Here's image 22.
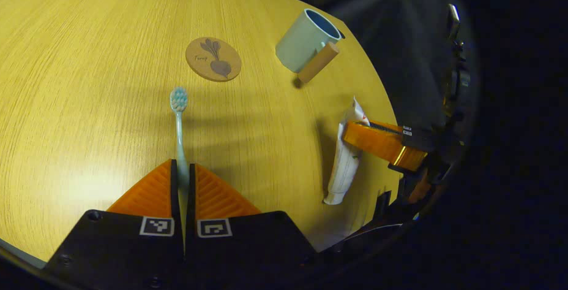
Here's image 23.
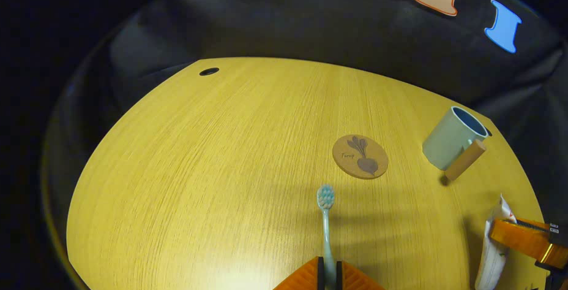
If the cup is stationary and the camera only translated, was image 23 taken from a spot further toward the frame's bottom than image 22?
no
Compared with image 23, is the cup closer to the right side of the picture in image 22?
no
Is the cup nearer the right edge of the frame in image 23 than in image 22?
yes
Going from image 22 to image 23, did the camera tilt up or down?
up
